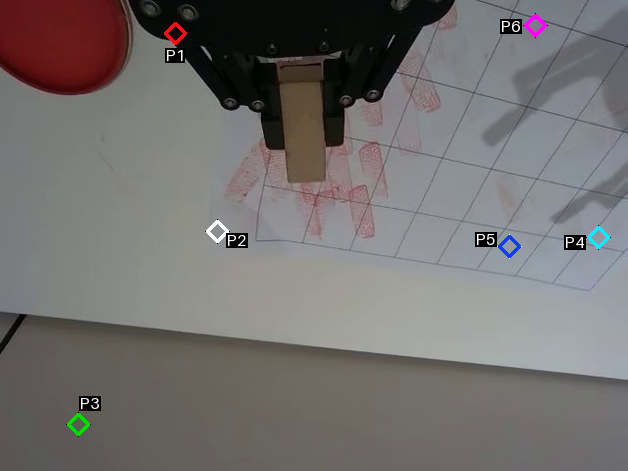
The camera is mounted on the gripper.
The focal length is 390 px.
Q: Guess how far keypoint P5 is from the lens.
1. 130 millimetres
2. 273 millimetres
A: 2
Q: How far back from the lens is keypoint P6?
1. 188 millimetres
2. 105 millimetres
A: 1
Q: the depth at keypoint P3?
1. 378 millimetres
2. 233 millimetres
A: 2
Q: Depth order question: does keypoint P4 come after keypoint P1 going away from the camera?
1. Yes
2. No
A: 1
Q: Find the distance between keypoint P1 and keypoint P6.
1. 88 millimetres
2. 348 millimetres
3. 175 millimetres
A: 3
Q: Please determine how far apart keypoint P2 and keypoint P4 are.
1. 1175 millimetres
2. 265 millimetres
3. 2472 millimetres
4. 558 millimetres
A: 2
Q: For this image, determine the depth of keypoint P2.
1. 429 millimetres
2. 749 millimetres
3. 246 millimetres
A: 3
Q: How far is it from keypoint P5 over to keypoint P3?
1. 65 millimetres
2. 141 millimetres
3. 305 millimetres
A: 3
